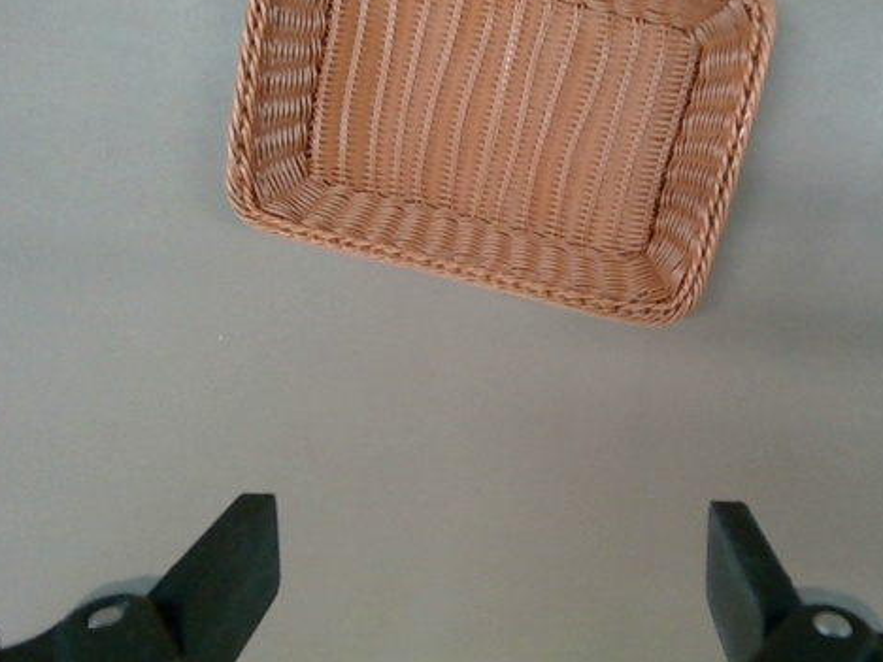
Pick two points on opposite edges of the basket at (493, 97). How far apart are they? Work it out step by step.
Physical span ≈ 34.5 cm
Edges: (246, 36), (740, 158)
Apparent span = √((740 - 246)² + (158 - 36)²) = 509 px
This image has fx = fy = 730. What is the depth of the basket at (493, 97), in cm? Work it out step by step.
Distance = focal length × physical span / apparent span = 730 × 34.5 / 509 = 49.5 cm
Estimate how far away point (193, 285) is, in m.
0.589
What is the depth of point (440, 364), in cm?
59.9
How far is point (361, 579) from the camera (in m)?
0.644
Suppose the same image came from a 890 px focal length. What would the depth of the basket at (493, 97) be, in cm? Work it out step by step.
Distance = focal length × physical span / apparent span = 890 × 34.5 / 509 = 60.3 cm
